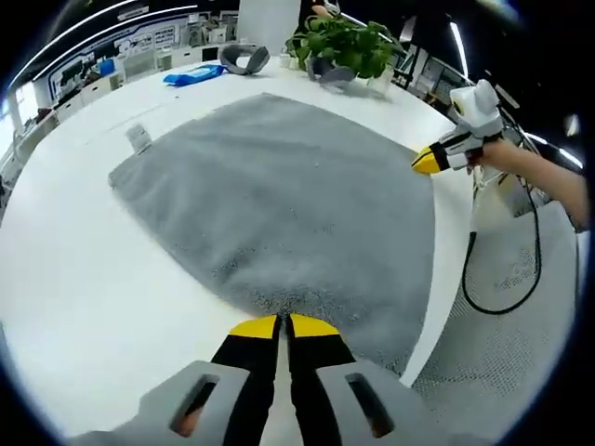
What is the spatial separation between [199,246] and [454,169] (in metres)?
0.34

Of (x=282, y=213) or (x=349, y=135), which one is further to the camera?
(x=349, y=135)

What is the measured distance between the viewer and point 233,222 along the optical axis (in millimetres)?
157

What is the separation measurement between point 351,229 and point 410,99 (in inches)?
47.18

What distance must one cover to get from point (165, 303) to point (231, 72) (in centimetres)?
66.9

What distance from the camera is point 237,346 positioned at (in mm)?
74

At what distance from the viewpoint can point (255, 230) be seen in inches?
6.14

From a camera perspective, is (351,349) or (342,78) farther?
(342,78)

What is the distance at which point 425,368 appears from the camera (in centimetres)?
10.6

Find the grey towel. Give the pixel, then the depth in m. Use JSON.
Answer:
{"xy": [279, 196], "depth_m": 0.181}

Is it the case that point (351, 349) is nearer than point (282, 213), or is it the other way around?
point (351, 349)

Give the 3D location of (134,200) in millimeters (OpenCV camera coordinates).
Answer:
(-162, -27, 154)

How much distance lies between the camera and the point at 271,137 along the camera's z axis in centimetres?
23.9

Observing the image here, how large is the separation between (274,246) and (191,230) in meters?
0.07

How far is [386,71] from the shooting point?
19.11 inches

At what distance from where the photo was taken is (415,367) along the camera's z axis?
0.11m

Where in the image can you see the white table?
(64, 280)

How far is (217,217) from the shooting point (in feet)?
0.52

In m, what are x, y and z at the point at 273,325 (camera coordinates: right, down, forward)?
(-0.009, 0.052, 0.093)
